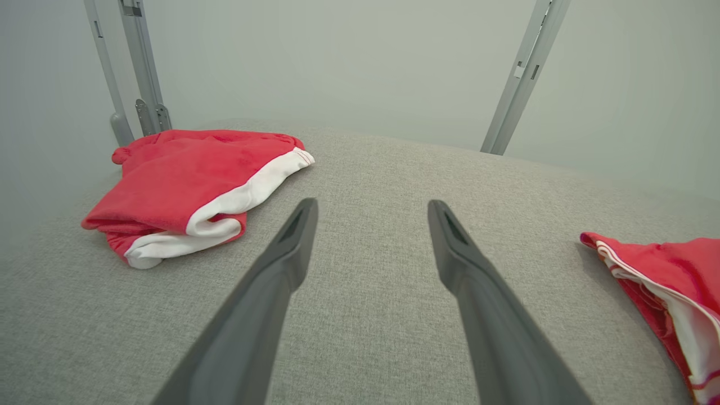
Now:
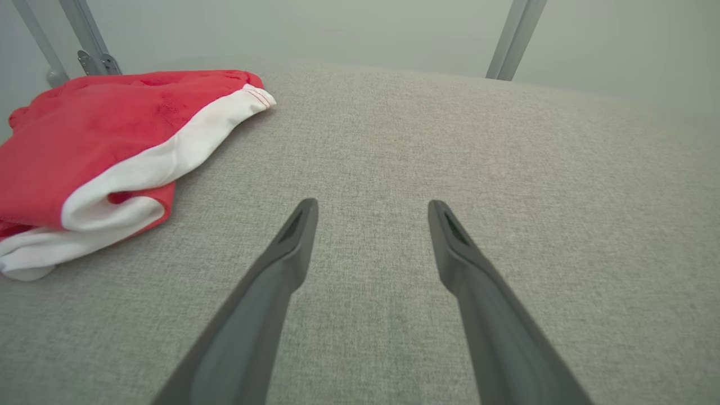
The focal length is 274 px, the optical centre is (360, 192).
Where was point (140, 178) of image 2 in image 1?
[232, 206]
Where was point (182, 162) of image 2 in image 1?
[254, 198]
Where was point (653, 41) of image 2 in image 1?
[627, 126]
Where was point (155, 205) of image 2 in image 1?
[237, 225]
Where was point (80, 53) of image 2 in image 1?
[138, 101]
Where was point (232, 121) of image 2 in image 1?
[285, 173]
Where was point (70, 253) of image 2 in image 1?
[180, 251]
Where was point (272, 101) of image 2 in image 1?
[312, 160]
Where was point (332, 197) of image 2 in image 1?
[354, 231]
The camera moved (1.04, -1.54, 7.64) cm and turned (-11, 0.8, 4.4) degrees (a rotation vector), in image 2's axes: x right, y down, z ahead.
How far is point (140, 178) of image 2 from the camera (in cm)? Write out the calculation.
Same point in image 1: (232, 206)
Lens distortion: small
Corrected for the turn = (232, 206) rotated by (11, -0.8, -4.4) degrees = (226, 163)
Parallax in x = 226 - 140 = 86 px
Pixels from centre = 226 - 360 = -134 px
Depth = (focal length * move right - pixels from centre * move ahead) / parallax = (274 * 1.04 - (-134) * 7.64) / 86 = (284.96 - (-1023.76)) / 86 = 1308.72 / 86 = 15.2 cm
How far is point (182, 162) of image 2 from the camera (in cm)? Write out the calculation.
Same point in image 1: (254, 198)
Lens distortion: small
Corrected for the turn = (254, 198) rotated by (11, -0.8, -4.4) degrees = (247, 153)
Parallax in x = 247 - 182 = 65 px
Pixels from centre = 247 - 360 = -113 px
Depth = (focal length * move right - pixels from centre * move ahead) / parallax = (274 * 1.04 - (-113) * 7.64) / 65 = (284.96 - (-863.32)) / 65 = 1148.28 / 65 = 17.7 cm
